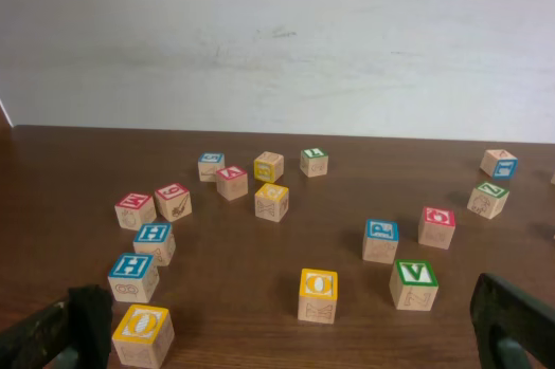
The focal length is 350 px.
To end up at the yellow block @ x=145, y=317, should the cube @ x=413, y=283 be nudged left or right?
left
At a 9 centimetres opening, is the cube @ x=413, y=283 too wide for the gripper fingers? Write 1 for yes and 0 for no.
0
